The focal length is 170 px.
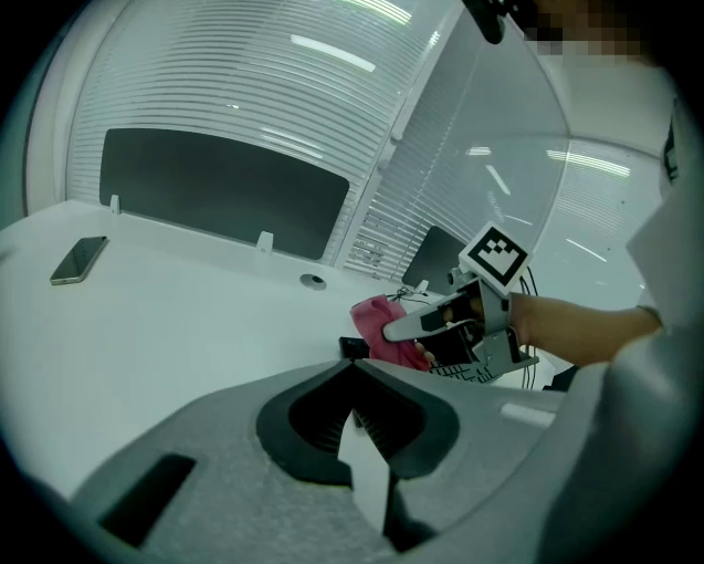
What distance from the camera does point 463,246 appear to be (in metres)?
0.594

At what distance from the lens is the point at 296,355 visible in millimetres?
214

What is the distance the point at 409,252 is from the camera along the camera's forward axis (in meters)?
0.589

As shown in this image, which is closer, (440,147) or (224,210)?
(224,210)

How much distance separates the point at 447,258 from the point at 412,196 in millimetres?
279

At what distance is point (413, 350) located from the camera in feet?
0.668

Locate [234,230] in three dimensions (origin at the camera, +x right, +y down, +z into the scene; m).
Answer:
(-0.302, -0.132, 0.368)

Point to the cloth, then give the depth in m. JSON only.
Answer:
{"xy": [375, 320], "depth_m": 0.210}

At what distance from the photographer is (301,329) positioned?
259 mm

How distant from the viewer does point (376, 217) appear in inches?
19.51

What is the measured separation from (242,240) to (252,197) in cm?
11.8

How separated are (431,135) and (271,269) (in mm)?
622

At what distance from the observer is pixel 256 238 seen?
15.58 inches

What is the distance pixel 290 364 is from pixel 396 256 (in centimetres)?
49.6

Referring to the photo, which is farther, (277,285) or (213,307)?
(277,285)

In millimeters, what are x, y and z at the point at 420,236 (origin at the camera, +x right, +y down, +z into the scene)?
(249, -167, 569)

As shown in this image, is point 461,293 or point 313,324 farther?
point 313,324

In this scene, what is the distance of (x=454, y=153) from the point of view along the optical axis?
437 millimetres
